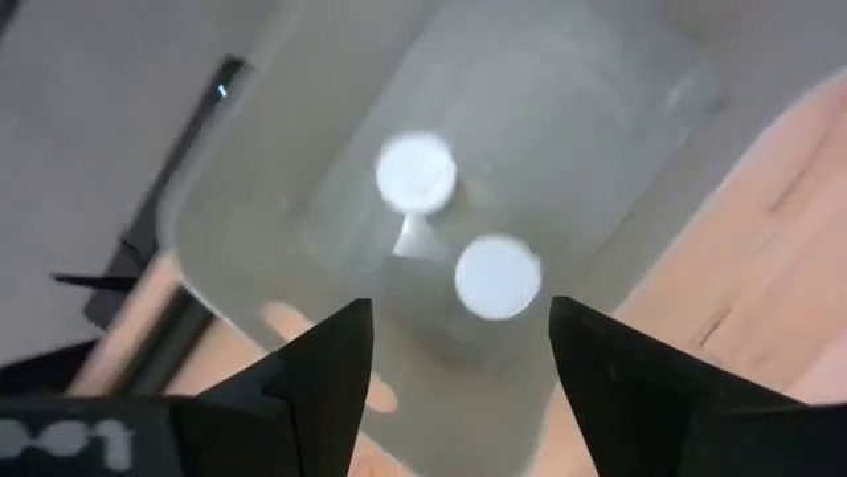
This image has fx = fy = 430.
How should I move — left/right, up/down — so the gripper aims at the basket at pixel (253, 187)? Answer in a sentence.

Move 7.6 cm to the left and 2.0 cm up to align with the basket at pixel (253, 187).

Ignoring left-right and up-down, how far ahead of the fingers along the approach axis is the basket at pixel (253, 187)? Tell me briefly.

The basket at pixel (253, 187): 6.1 cm.

